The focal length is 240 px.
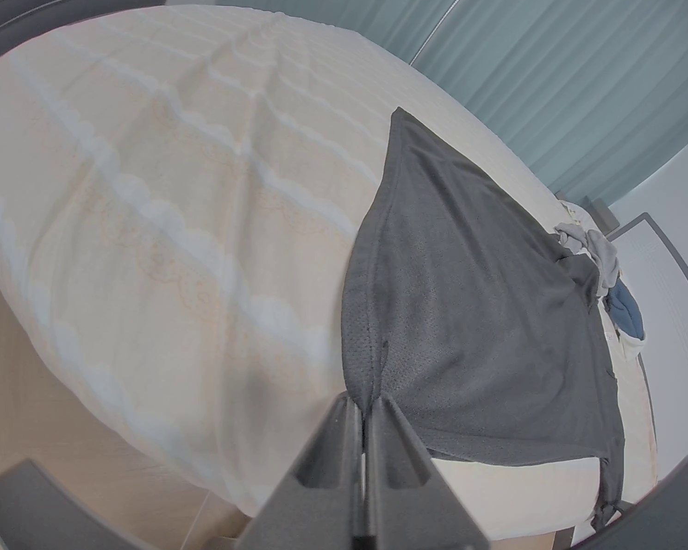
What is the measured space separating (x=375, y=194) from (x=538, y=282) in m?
0.24

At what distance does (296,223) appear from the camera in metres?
0.14

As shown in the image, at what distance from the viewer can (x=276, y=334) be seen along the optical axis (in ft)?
0.35

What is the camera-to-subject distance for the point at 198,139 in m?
0.14

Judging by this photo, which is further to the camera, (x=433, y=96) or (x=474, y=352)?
(x=433, y=96)

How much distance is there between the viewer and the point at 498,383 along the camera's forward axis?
0.14m

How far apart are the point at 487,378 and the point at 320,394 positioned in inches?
4.61

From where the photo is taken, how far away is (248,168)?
14.4 cm

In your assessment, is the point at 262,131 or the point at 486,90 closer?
the point at 262,131

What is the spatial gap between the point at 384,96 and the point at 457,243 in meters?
0.32

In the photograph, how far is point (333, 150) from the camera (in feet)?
0.64

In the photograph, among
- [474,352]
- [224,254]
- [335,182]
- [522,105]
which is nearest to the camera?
[224,254]

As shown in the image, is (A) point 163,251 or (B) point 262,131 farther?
(B) point 262,131

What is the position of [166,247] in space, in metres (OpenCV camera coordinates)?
(-0.084, -0.013, 0.099)

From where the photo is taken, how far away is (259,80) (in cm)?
20.6

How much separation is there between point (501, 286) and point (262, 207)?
21.1 centimetres

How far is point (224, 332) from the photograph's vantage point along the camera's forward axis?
0.10 metres

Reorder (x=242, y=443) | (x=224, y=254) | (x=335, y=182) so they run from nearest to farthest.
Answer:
(x=242, y=443) < (x=224, y=254) < (x=335, y=182)

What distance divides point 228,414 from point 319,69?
426 millimetres

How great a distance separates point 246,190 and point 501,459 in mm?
244

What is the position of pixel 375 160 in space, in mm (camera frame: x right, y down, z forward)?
(30, -111, 218)

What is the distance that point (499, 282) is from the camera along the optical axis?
0.20 meters

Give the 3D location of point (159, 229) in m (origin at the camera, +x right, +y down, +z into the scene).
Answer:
(-0.090, -0.022, 0.101)
